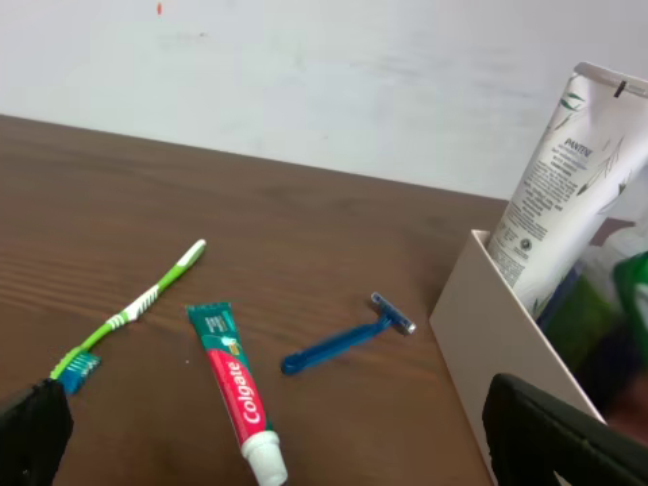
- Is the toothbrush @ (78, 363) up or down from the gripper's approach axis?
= down
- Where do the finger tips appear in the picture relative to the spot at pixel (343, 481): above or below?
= above
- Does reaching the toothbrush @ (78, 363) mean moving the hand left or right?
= left
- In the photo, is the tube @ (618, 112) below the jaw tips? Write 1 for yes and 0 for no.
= 0
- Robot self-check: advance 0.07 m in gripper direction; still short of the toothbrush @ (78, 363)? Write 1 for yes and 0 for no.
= 1
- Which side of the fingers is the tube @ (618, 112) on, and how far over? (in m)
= 0.191 right
